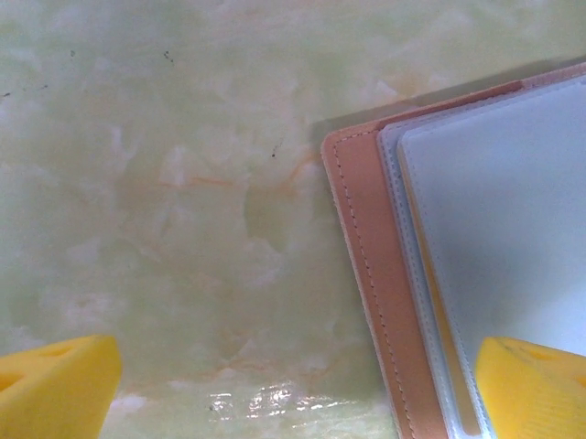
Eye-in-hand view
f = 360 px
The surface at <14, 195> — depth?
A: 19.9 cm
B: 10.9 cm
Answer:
B
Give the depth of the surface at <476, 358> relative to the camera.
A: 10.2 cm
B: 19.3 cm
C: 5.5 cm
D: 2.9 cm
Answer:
A
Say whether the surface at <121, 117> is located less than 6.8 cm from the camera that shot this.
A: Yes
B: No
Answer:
B
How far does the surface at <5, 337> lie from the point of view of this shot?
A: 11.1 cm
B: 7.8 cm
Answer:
A
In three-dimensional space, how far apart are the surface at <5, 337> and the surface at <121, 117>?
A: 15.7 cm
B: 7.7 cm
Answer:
B
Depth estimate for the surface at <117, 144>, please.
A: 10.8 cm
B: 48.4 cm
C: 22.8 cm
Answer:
A
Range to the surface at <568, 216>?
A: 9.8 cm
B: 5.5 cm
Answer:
A
